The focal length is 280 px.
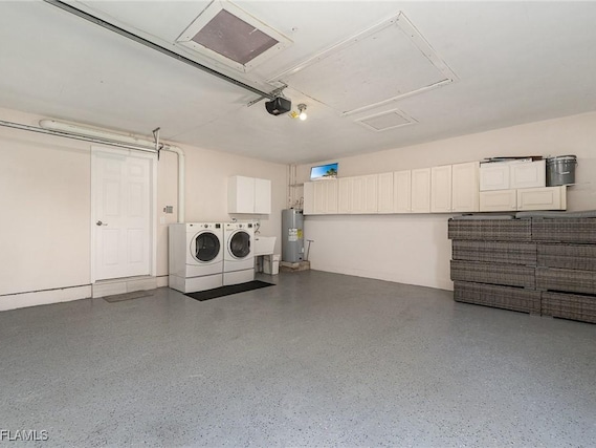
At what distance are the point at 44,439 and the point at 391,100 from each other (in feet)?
12.8

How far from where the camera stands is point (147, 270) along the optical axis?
494 centimetres

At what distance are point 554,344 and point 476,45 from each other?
2792 millimetres

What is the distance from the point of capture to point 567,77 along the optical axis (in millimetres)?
2572

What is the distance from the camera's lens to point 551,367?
2.11 m

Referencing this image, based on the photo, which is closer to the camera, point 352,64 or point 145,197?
point 352,64

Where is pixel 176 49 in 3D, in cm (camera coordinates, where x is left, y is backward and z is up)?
(100, -235, 145)

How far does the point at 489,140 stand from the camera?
13.6ft

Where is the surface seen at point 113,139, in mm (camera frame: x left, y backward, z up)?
(2748, -4293, 1275)

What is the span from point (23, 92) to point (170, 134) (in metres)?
1.74

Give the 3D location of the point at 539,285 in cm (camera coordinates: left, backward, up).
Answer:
(-305, -333, -78)

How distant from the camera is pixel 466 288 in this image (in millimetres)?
3868

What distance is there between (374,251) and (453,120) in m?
2.81

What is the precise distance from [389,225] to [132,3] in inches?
188

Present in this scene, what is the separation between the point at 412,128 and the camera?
412cm

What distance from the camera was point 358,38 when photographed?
210 cm

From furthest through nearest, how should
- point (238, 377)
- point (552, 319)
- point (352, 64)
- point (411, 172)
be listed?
point (411, 172), point (552, 319), point (352, 64), point (238, 377)

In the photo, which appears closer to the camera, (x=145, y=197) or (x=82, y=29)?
(x=82, y=29)

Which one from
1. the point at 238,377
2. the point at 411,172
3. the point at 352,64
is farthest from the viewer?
the point at 411,172

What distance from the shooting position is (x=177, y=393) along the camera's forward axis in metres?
1.89

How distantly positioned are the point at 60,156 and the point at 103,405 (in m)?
3.81

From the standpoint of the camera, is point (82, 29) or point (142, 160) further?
point (142, 160)

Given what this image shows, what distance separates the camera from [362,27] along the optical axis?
6.53ft
